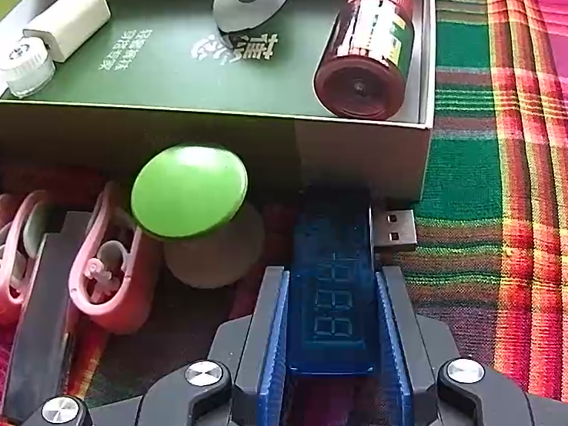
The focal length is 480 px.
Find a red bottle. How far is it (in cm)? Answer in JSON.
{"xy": [369, 48], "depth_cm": 15.0}
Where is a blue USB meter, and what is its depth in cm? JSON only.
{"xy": [335, 279], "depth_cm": 12.4}
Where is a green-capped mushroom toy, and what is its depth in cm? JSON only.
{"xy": [192, 194], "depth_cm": 12.2}
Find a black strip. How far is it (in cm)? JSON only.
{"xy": [42, 325], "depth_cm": 11.9}
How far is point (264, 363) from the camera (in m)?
0.08
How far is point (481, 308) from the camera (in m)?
0.12
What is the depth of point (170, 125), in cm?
13.8
